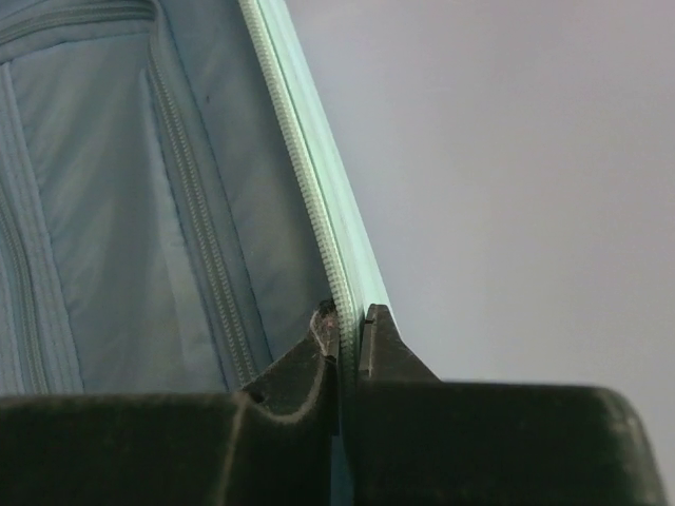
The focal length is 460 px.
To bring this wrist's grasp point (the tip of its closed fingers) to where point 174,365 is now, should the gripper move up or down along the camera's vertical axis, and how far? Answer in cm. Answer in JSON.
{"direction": "down", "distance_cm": 2.4}

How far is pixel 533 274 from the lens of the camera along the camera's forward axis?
216 millimetres

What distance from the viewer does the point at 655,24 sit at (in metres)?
0.205

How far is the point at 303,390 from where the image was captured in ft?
0.254

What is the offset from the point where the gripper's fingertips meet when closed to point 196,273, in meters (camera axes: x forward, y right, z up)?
(0.030, -0.060, 0.011)

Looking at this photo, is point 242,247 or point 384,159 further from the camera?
point 384,159

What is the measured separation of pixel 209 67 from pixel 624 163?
0.189 m

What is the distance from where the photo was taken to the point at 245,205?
17.3cm

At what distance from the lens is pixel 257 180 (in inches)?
6.72

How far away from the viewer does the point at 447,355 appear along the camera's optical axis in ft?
0.743

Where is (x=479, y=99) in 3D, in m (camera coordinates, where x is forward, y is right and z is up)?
(0.230, 0.073, 0.079)

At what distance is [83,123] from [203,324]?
0.328 feet

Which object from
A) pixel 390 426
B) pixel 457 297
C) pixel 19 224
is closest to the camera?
pixel 390 426

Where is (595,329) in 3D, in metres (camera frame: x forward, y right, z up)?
(0.205, 0.122, -0.036)

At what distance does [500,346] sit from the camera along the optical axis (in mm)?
218

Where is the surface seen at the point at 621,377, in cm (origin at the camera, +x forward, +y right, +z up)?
(19.9, 13.2, -5.8)

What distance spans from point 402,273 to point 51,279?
15.4cm

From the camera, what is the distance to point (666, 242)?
0.197 meters

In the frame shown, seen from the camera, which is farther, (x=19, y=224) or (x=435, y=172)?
(x=435, y=172)

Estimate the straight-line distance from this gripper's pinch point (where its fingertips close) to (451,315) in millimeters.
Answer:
95

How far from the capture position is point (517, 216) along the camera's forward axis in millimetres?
220

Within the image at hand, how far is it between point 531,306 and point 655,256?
6.1cm

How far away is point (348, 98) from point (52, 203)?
0.492 feet

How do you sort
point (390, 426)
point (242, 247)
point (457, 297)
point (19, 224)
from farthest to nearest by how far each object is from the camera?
point (457, 297)
point (19, 224)
point (242, 247)
point (390, 426)

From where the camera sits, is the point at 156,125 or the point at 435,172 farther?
the point at 435,172

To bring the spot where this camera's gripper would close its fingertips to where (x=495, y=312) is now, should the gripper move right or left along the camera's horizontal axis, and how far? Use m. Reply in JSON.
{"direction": "right", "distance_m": 0.072}

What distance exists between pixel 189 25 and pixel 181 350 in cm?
12.4
